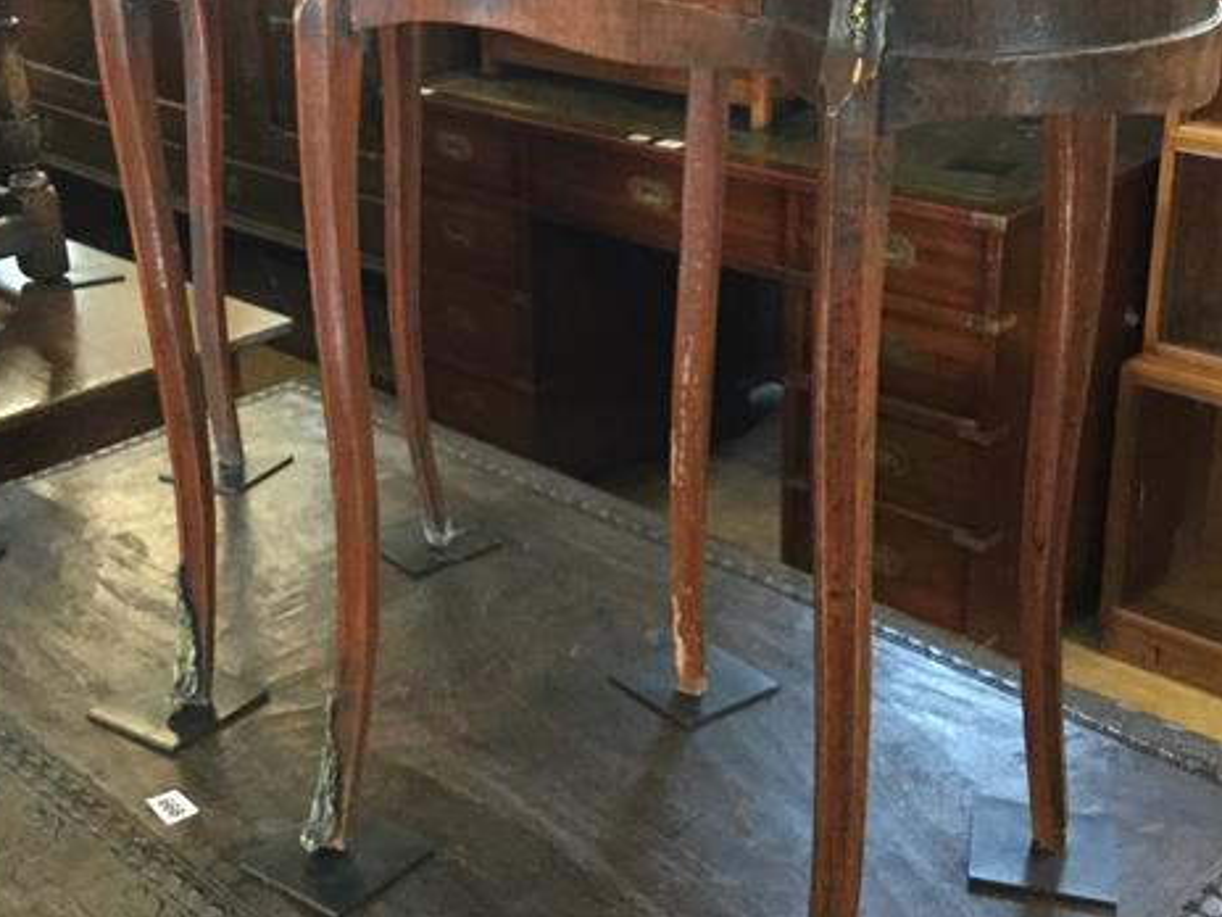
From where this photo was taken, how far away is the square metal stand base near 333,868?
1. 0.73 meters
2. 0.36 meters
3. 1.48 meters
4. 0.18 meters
3
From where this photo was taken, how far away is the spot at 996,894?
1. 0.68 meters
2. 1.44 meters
2
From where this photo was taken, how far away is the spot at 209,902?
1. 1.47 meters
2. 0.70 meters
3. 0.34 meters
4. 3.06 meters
1
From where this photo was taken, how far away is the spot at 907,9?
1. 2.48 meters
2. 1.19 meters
2
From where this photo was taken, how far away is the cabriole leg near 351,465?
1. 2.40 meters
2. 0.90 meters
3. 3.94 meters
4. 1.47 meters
4
